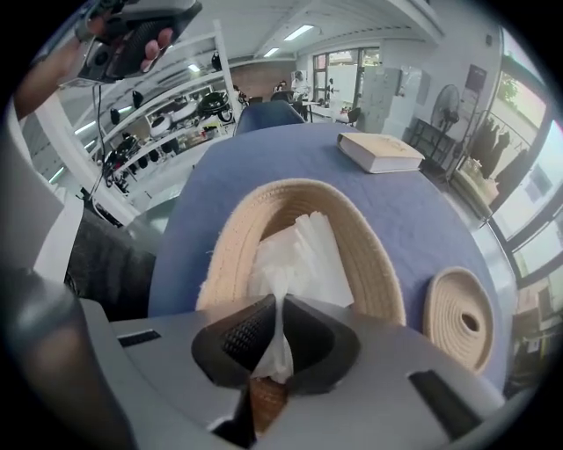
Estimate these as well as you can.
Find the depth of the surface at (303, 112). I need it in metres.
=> 2.998 m
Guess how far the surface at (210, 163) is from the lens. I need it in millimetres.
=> 364 mm
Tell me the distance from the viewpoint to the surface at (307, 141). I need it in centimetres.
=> 36.7 cm
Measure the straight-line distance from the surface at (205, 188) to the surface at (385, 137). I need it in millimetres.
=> 535 mm
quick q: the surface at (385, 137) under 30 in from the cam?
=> Yep
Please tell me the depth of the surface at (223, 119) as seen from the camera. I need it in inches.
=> 41.1 in
